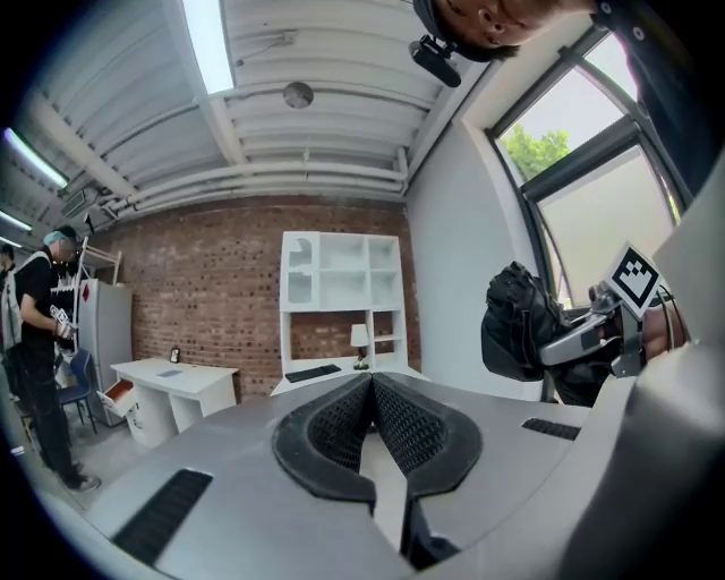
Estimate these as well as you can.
[request] Could you estimate how far pixel (279, 250) is from the camera?
[reply] 1.58m from the camera.
[request] Could you estimate how far the umbrella seen at (515, 323) is from the camera?
[reply] 0.18m from the camera.
[request] Could you estimate how far pixel (431, 211) is from the camera?
[reply] 1.52m from the camera.
[request] Could you estimate how far pixel (283, 301) is from the camera?
[reply] 1.22m from the camera.
[request] Could you estimate how far pixel (228, 269) is from the camera?
[reply] 1.42m from the camera.
[request] Could you estimate how far pixel (440, 246) is from the camera?
[reply] 1.43m from the camera.
[request] Give me the depth of pixel (441, 355).
[reply] I'd estimate 1.41m.
[request] I'm wondering how far the umbrella seen at (515, 323) is from pixel (440, 246).
[reply] About 1.39m, straight-line.
